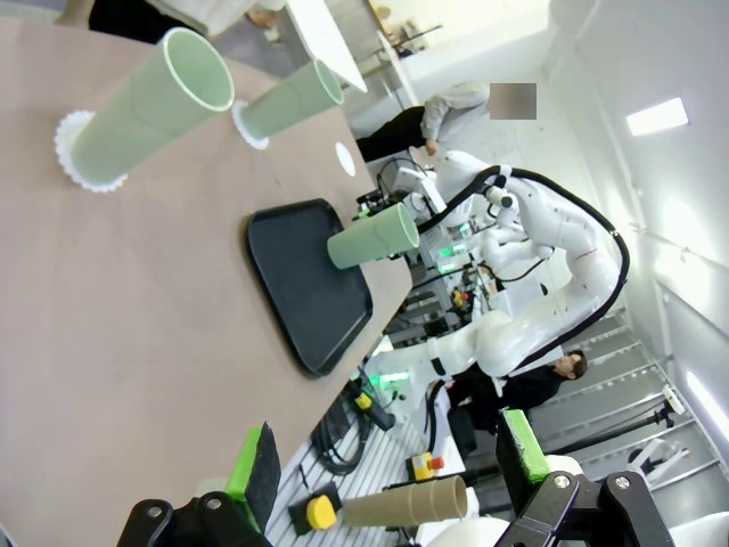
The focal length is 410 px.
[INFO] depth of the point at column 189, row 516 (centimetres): 8.7
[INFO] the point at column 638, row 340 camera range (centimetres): 431.3
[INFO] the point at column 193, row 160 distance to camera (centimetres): 50.5
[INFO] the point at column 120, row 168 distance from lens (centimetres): 34.0
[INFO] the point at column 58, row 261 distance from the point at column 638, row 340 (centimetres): 548.5
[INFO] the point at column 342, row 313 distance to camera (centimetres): 75.6
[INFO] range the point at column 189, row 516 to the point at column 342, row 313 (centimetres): 66.9
